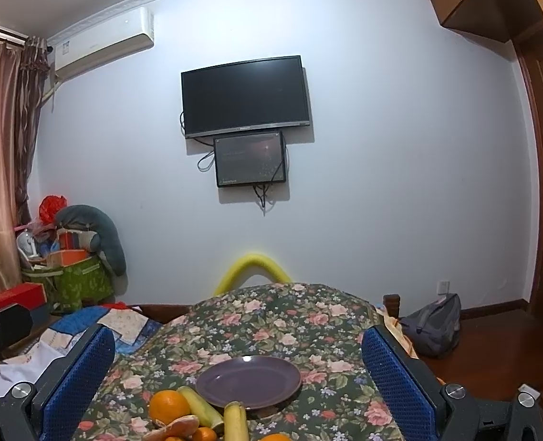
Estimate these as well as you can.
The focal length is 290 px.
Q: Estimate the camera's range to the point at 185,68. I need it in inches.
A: Maybe 65.6 inches.
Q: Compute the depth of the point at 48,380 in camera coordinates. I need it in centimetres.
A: The camera is 5.9 centimetres from the point at 48,380.
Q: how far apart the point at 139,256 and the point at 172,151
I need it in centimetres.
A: About 72.8 centimetres apart.
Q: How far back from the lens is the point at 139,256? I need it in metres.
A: The depth is 1.809 metres.
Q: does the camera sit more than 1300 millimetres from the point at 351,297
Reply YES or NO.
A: NO.
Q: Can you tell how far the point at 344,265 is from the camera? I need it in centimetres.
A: Around 172.4 centimetres.
